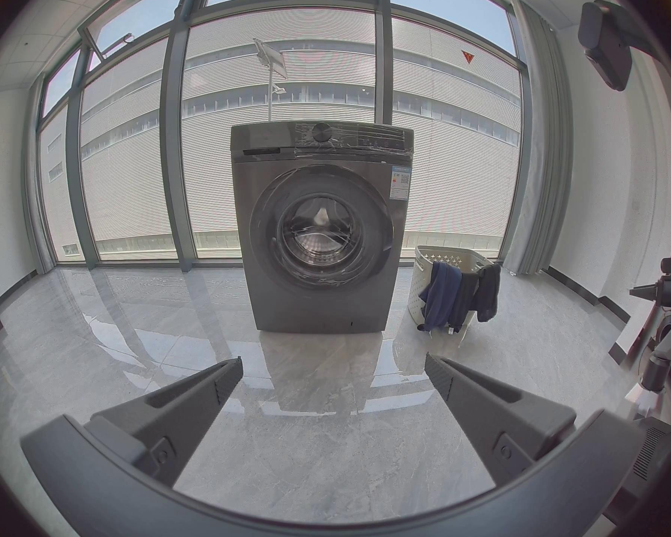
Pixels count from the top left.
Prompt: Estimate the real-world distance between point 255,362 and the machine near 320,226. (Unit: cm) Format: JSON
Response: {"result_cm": 58.1}

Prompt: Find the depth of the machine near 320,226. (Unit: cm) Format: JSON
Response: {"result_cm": 64.6}

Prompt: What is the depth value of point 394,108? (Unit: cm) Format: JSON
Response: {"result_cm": 108.0}

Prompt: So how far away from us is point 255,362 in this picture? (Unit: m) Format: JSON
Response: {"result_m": 0.697}

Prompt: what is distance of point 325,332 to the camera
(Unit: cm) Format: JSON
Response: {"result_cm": 84.9}

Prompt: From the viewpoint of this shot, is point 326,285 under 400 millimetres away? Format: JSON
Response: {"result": false}

